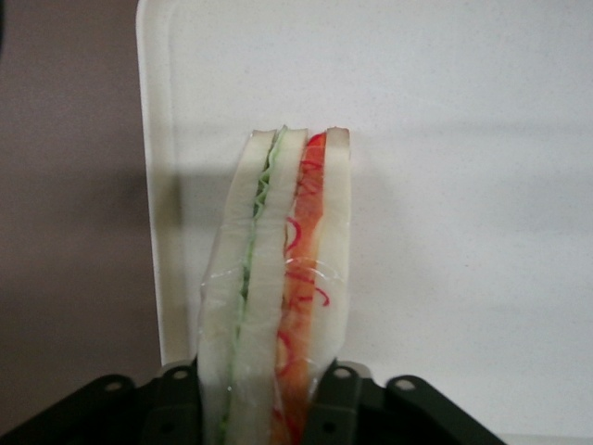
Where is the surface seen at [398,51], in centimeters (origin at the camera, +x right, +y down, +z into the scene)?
(4.8, -8.4, 17.1)

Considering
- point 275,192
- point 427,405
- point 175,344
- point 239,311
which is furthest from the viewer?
point 175,344

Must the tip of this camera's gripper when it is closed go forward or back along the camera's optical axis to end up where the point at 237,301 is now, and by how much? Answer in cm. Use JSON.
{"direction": "back", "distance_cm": 4.1}

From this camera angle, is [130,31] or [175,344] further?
[175,344]

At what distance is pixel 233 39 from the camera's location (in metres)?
0.172

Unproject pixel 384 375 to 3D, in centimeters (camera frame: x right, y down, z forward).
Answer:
(4.9, 8.5, 20.7)

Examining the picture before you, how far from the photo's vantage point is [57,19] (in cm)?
17.6

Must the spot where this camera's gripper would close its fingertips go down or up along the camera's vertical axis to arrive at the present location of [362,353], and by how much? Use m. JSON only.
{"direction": "down", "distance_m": 0.020}

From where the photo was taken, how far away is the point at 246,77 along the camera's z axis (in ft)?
0.577

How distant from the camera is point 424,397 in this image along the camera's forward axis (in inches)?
4.01

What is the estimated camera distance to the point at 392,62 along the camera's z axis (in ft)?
0.565

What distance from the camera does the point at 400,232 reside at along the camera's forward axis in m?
0.189

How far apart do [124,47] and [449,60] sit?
0.159 m

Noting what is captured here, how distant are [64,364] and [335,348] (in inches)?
7.39

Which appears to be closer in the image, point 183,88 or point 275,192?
point 275,192

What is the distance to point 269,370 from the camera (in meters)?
0.108

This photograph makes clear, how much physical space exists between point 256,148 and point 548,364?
20.0 centimetres

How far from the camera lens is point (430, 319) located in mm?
199

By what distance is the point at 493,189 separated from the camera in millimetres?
183

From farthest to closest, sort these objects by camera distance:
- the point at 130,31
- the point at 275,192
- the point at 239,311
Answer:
the point at 130,31
the point at 275,192
the point at 239,311

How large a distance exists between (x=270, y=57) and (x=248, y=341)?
0.133m

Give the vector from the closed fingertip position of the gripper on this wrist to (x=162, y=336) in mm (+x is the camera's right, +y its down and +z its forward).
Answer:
(-65, 10, 40)

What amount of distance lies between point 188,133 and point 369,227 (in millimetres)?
105

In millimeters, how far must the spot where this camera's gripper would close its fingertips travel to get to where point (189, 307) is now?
62

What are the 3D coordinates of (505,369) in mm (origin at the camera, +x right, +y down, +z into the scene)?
(118, 81, 203)

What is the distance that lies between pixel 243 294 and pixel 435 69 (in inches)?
5.47

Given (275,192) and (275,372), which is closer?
(275,372)
